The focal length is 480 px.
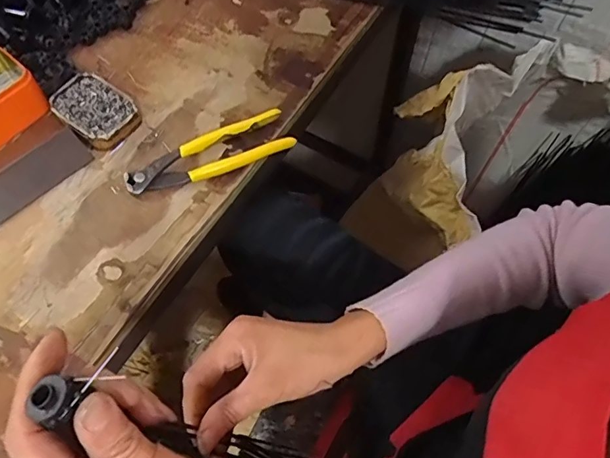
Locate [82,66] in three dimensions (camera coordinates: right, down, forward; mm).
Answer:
(-246, -178, 528)

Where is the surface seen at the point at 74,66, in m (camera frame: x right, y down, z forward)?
(-0.255, -0.179, 0.526)

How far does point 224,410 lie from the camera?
31.6 cm

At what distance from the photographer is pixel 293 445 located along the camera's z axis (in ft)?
1.637

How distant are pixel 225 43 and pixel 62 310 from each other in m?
0.332

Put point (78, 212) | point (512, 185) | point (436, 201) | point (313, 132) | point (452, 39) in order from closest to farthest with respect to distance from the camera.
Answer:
point (78, 212)
point (436, 201)
point (452, 39)
point (512, 185)
point (313, 132)

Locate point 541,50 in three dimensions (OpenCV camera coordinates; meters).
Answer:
(0.271, -0.205, 0.570)

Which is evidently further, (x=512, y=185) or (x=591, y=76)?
(x=512, y=185)

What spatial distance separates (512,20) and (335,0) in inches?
7.78

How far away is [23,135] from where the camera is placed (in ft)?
1.603

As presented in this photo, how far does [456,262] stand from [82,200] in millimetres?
350

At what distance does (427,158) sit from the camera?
59.1 centimetres

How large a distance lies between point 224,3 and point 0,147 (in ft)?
0.964

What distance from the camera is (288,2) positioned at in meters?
0.562

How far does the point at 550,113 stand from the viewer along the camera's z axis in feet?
2.568

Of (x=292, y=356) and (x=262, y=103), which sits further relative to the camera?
(x=262, y=103)

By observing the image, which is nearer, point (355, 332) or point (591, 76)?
point (355, 332)

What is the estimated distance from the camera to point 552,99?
752mm

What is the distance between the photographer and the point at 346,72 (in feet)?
2.648

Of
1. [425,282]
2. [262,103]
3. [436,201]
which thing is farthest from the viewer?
[436,201]

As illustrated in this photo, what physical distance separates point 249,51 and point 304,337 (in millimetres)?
344

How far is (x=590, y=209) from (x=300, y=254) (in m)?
0.265

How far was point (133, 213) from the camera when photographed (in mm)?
453
